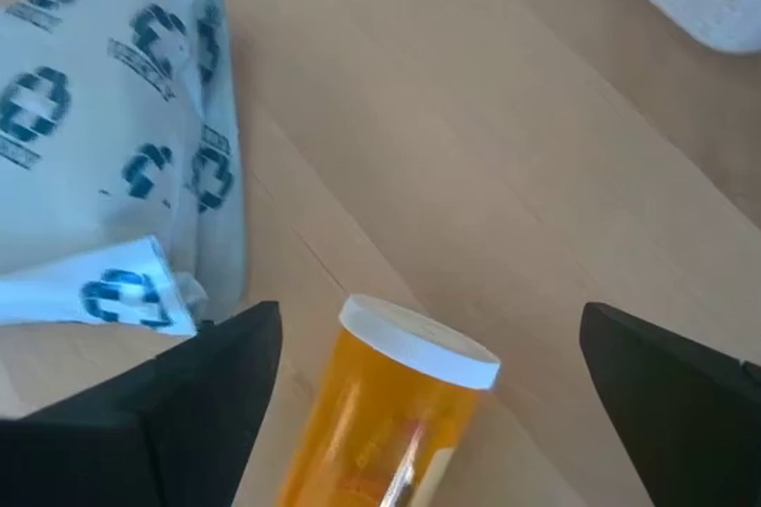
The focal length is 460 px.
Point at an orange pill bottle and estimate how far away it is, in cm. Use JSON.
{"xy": [396, 409], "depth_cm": 11.4}
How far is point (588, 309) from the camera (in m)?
0.11
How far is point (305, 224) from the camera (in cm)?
16.4
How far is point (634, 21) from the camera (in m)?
0.15
